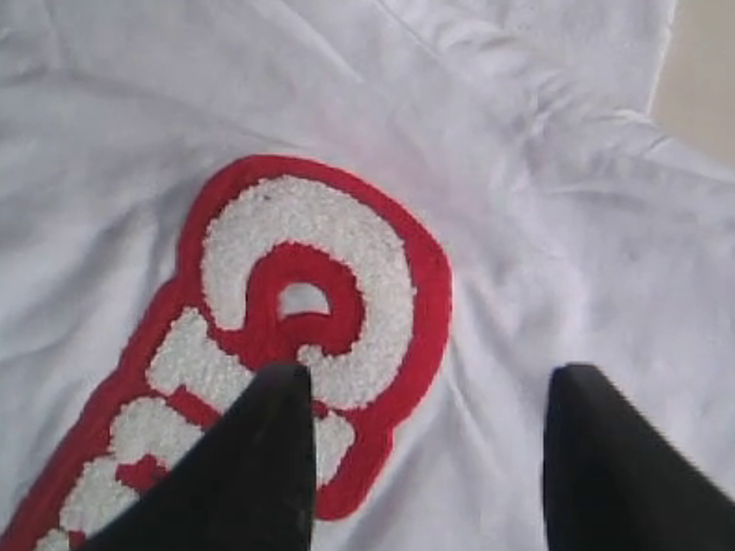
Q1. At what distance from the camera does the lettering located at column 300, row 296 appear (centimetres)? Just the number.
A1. 27.8

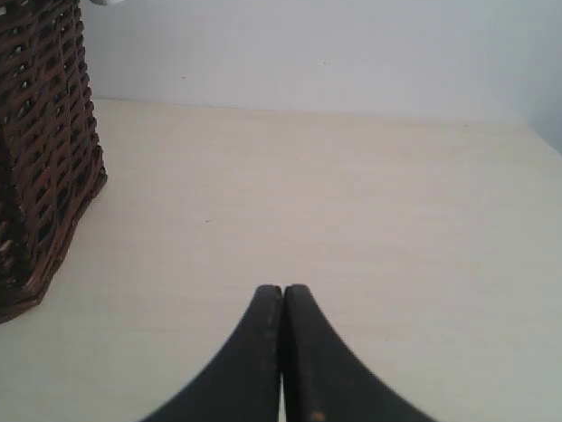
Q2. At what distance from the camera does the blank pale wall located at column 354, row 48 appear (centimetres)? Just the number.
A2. 64.4

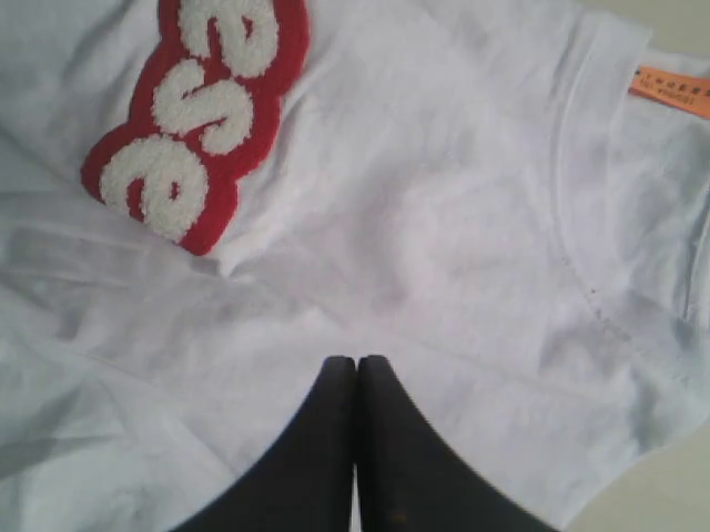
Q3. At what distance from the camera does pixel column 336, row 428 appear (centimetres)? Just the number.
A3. 8.6

